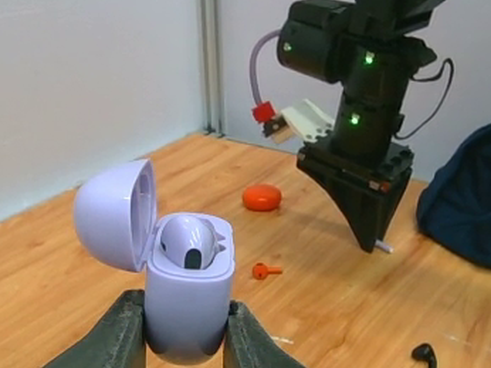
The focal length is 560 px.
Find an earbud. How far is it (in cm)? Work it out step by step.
Position in the image: (189, 242)
Opposite edges: (161, 242), (217, 242)
Apparent size = 217 − 161 = 56 px
Actual size ≈ 1.3 cm
Distance from the camera = focal length × actual size / apparent size = 560 × 1.3 / 56 = 13.0 cm
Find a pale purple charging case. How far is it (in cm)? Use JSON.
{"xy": [186, 301], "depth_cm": 12.0}
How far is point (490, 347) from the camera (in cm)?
45.0
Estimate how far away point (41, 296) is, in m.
0.560
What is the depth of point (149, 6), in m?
0.851
